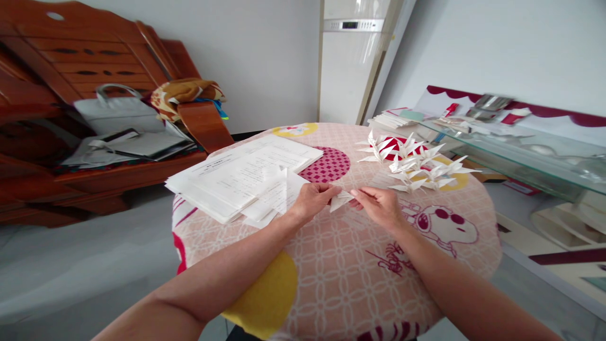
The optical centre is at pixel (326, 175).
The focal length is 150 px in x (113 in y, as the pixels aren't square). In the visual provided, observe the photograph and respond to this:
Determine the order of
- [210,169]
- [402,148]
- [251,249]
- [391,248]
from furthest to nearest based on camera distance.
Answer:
[402,148] > [210,169] > [391,248] > [251,249]

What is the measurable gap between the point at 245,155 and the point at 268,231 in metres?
0.358

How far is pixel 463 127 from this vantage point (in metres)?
0.703

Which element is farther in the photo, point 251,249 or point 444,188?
point 444,188

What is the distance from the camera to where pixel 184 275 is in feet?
0.656

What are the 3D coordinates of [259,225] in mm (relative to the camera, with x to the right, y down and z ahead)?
(-139, 139, 310)

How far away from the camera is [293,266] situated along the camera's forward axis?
254mm

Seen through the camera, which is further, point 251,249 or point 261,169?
point 261,169

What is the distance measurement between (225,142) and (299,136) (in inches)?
16.69

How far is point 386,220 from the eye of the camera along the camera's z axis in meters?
0.248

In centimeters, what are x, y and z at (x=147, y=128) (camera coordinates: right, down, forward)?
(-99.9, -34.7, 83.2)

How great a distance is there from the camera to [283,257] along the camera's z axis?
26.5 centimetres

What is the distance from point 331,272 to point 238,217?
0.231 meters

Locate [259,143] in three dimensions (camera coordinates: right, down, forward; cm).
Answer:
(-24.3, -15.2, 54.4)

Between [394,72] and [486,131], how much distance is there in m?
0.923

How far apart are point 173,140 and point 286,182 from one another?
807 mm

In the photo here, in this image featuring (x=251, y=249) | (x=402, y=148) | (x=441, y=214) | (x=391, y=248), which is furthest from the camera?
(x=402, y=148)

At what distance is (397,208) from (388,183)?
0.633 ft

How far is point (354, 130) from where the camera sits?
70.1 cm

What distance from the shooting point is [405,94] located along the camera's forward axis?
1.198 m

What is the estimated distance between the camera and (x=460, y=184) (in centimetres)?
44.0

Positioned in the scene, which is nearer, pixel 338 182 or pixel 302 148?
pixel 338 182

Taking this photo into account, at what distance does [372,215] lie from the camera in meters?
0.260
